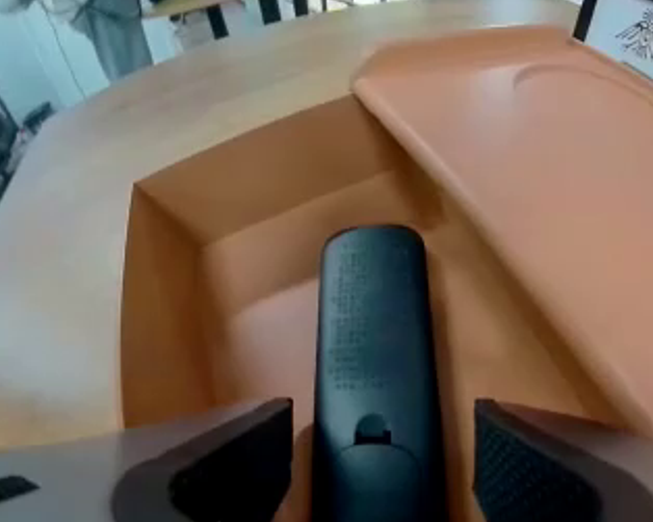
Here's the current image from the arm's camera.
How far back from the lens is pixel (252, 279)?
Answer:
16.0 cm.
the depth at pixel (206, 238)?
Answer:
17.6 cm.
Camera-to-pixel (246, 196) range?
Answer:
16.4 cm.
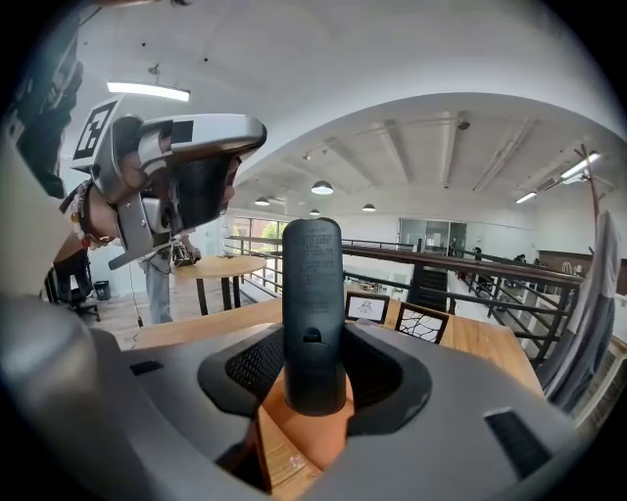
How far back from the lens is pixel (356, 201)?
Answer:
681.1 cm.
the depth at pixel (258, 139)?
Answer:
11.0 cm.
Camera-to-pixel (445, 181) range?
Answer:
407.0 cm.
